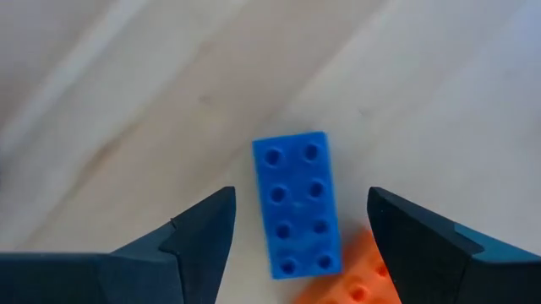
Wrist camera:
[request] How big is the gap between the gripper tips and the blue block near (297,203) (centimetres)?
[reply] 0.5 cm
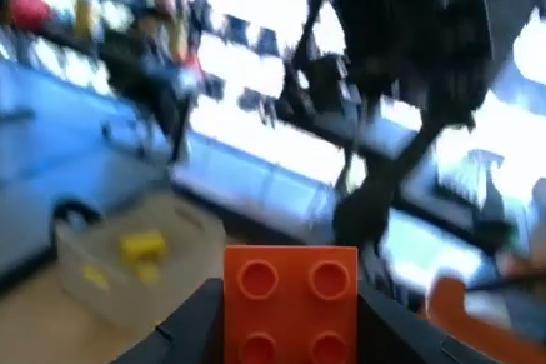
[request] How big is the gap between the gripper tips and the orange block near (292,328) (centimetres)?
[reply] 2.0 cm
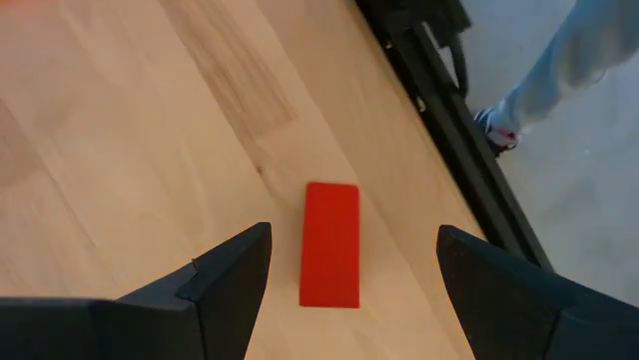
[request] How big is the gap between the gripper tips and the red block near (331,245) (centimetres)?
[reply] 7.0 cm
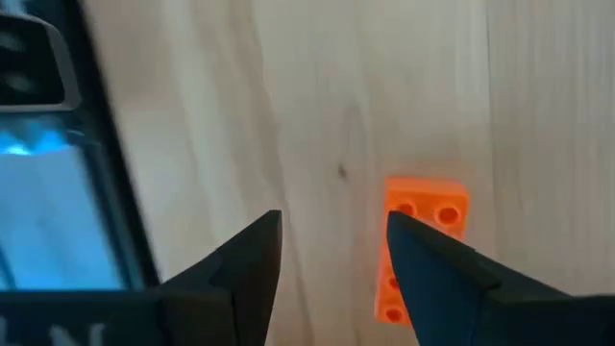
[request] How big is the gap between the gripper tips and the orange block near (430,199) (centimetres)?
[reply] 4.4 cm
